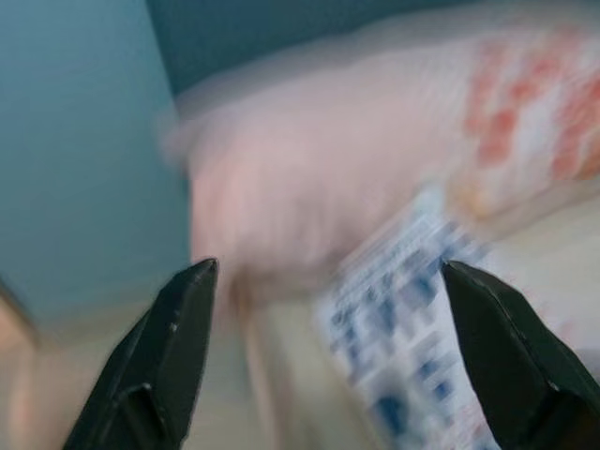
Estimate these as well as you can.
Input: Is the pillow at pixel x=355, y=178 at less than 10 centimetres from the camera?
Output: no
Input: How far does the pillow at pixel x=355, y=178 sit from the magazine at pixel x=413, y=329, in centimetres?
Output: ~13 centimetres
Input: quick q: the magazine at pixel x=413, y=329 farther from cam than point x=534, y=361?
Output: yes
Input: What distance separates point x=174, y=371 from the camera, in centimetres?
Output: I'd say 8 centimetres.
